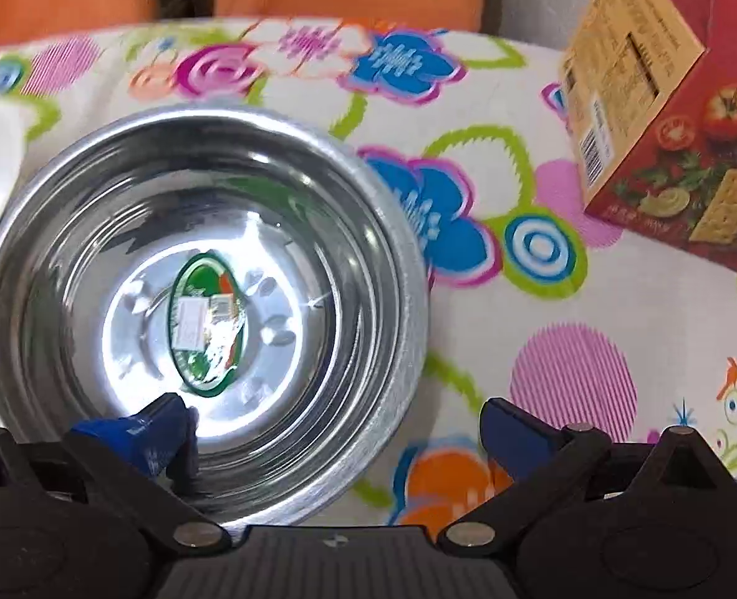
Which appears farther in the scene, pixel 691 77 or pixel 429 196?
pixel 429 196

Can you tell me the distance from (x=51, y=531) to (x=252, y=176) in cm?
12.4

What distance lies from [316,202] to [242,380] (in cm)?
6.2

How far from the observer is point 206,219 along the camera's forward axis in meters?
0.150

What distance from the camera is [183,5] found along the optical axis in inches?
27.03

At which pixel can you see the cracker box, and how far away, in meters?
(712, 126), 0.144 meters

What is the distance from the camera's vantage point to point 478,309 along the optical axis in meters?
0.186

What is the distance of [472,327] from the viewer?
7.16 inches

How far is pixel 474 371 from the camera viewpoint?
17.4 centimetres

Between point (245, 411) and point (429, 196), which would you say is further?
point (429, 196)

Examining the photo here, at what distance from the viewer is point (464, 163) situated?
21.8cm

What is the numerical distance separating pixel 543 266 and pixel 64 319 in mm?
195

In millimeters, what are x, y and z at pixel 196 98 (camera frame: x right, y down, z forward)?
(-88, -104, 213)

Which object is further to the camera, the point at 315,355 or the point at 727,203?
the point at 727,203

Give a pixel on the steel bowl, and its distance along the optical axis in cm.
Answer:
(201, 302), 14.9 cm

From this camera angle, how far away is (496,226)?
205 mm

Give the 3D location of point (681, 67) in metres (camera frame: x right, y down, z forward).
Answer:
(0.122, -0.087, 0.133)

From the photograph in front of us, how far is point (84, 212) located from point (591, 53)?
26.1cm

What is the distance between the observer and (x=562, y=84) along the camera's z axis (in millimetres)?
257
